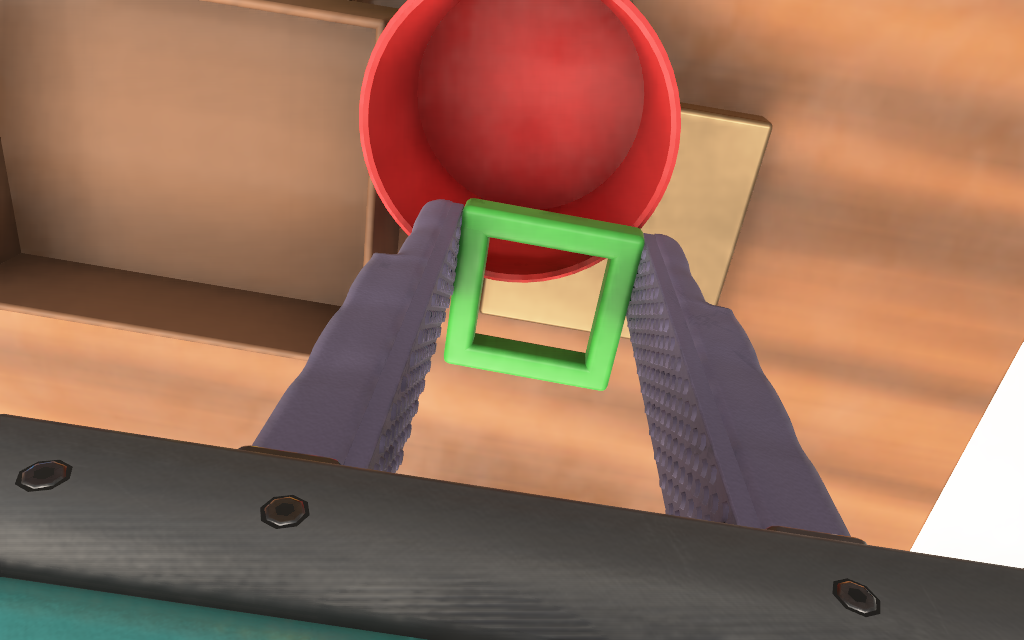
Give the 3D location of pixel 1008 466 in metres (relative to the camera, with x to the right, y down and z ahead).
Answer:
(0.901, 0.266, 1.299)

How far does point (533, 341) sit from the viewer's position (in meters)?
0.301

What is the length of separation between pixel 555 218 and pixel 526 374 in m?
0.048

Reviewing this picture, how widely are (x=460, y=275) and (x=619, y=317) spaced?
4.6 cm

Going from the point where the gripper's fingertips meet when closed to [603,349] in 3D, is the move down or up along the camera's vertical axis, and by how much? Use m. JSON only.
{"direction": "down", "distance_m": 0.027}

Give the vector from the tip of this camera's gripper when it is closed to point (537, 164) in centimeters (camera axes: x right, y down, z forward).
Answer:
(-0.1, -3.5, 4.0)

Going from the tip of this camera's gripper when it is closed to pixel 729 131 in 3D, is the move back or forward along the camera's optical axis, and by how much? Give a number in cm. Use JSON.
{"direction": "forward", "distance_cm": 3.6}

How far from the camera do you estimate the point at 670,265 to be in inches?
7.12

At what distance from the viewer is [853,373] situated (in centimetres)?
29.5

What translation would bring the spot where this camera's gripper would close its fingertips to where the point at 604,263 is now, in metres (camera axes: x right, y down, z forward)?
(0.025, -0.003, 0.060)

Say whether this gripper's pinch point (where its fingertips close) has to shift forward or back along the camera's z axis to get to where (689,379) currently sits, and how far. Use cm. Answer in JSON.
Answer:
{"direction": "back", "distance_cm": 7.6}

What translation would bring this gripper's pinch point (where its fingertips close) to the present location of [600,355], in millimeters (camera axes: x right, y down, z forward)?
(16, 29, 1)

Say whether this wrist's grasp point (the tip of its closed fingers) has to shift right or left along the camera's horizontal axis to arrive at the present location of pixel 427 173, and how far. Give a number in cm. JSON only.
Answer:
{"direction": "left", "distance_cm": 3.8}

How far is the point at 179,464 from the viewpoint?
7.5 cm

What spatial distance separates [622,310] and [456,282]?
0.047 metres

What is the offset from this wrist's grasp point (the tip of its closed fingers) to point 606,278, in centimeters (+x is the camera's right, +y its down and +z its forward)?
(1.6, 0.7, -0.9)

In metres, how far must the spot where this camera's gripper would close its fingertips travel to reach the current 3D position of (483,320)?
0.095

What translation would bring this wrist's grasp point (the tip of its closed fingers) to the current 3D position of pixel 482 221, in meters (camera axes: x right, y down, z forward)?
(-0.018, -0.008, -0.015)

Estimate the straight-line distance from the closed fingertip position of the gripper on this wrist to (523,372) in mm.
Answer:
35

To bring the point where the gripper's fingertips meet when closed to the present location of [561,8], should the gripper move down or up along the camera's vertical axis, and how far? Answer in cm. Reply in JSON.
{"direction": "up", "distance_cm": 7.9}
